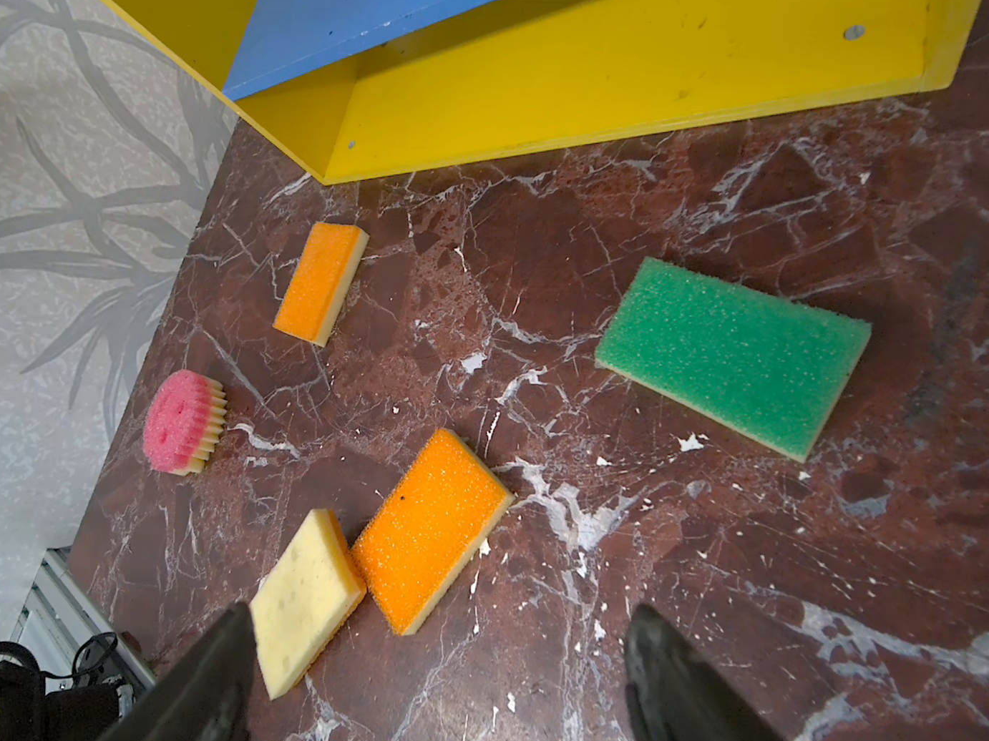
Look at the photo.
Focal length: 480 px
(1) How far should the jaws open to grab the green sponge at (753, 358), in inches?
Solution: Roughly 3 inches.
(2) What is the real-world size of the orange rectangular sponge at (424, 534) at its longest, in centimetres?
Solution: Roughly 12 centimetres.
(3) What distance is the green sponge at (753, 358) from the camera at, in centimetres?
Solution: Roughly 25 centimetres.
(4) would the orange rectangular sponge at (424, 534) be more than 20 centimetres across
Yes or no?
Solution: No.
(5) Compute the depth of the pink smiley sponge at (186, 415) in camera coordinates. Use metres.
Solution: Roughly 0.51 metres.
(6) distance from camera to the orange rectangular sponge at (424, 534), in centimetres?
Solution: Roughly 33 centimetres.
